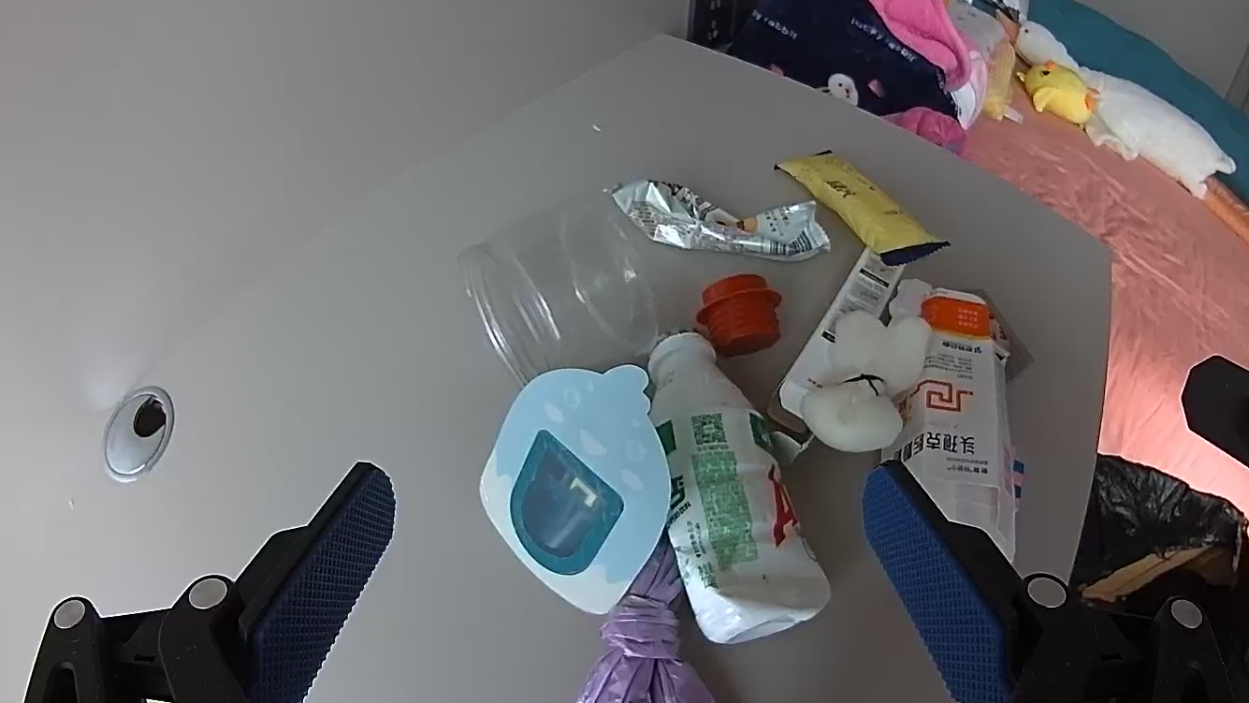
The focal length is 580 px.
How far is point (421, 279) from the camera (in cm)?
32.8
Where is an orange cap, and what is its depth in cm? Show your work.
Position in the image: (737, 315)
Endpoints: (695, 316), (778, 316)
Size in pixels = 778 - 695 = 83 px
True size ≈ 4.1 cm
Distance from the camera = focal length × true size / size in pixels = 580 × 4.1 / 83 = 28.7 cm
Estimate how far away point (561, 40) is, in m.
0.45
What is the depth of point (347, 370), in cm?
28.5
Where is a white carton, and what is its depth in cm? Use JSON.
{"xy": [966, 446], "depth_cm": 21.2}
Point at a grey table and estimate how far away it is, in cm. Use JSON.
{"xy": [330, 306], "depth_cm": 31.2}
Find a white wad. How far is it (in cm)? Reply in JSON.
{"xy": [864, 381], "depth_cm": 23.6}
